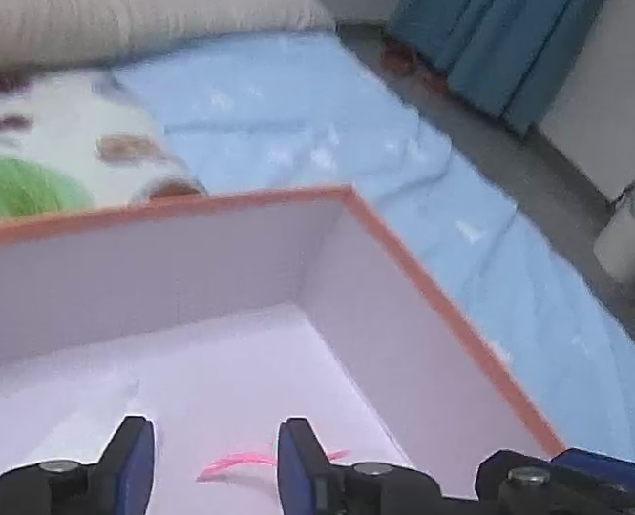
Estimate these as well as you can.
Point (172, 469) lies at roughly 41.5 cm from the camera.
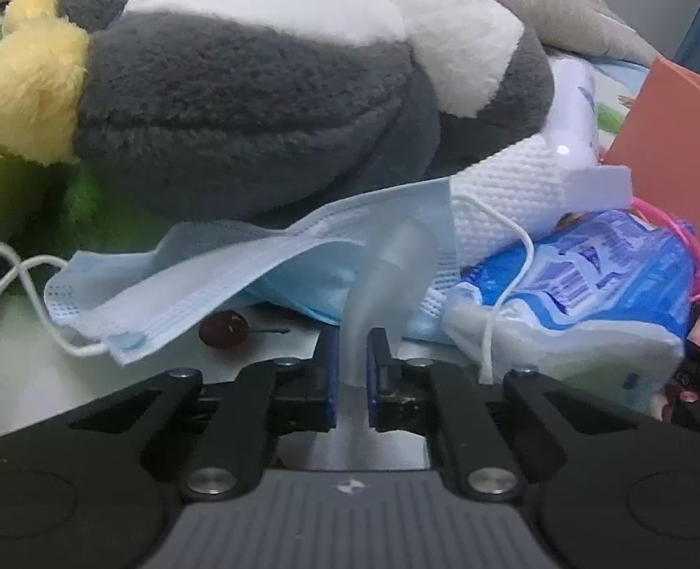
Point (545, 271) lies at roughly 17.8 cm from the camera.
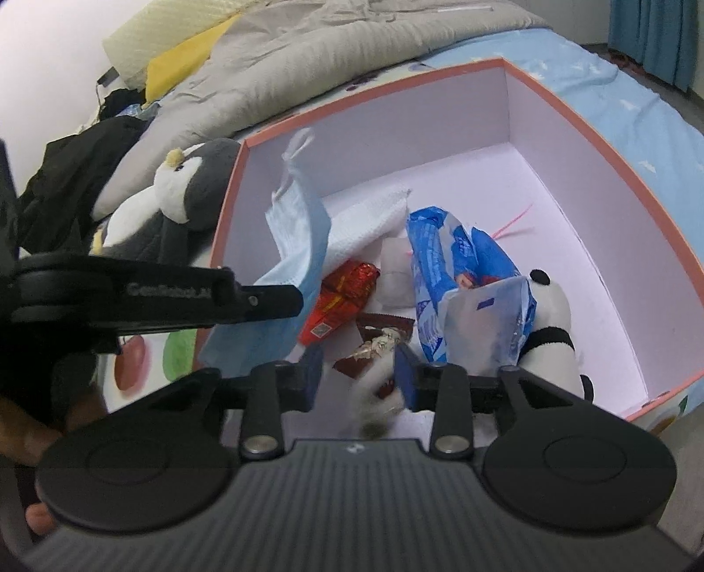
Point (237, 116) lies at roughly 55.7 cm from the camera.
